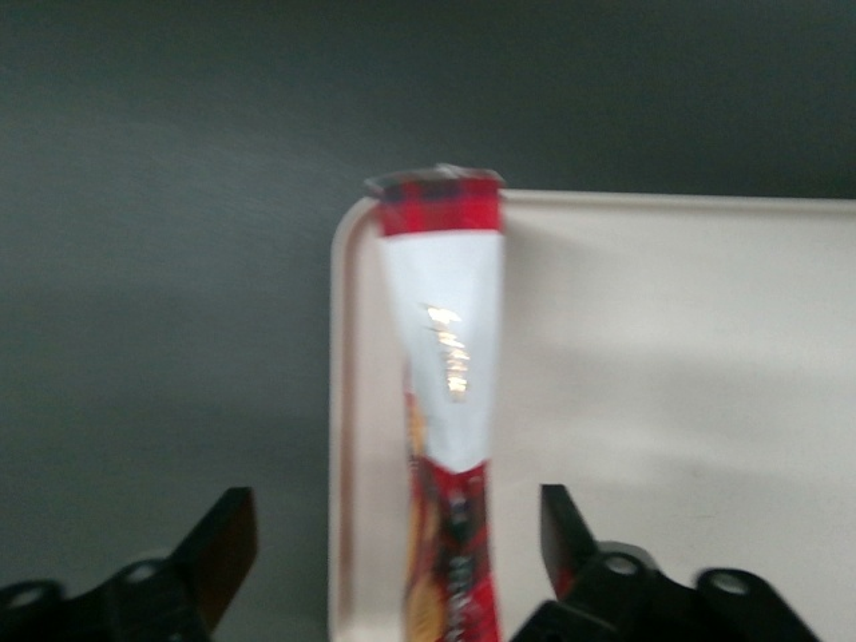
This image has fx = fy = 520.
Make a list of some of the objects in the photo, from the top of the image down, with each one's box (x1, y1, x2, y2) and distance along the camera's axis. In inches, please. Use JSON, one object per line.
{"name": "red and white packet", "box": [368, 166, 504, 642], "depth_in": 5.9}
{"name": "white plastic tray", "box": [329, 191, 856, 642], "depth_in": 10.4}

